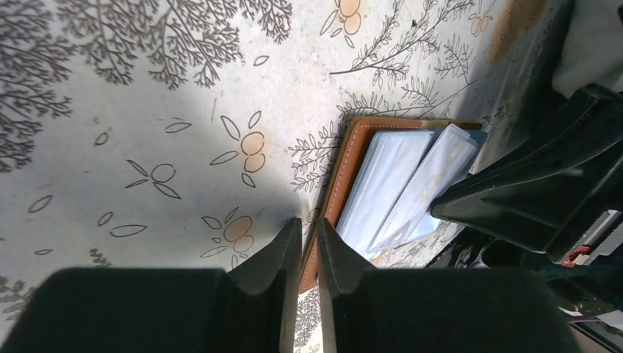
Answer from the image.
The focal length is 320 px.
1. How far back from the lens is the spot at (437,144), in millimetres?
From the lens, the spot at (437,144) is about 188 millimetres away.
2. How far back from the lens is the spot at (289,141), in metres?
Looking through the camera, the spot at (289,141) is about 0.12 metres away.
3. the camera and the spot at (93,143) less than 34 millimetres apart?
no
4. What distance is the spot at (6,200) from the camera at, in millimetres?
The distance from the camera to the spot at (6,200) is 73 millimetres.
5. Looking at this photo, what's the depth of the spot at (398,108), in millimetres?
The estimated depth of the spot at (398,108) from the camera is 164 millimetres.
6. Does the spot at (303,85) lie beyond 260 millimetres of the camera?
no
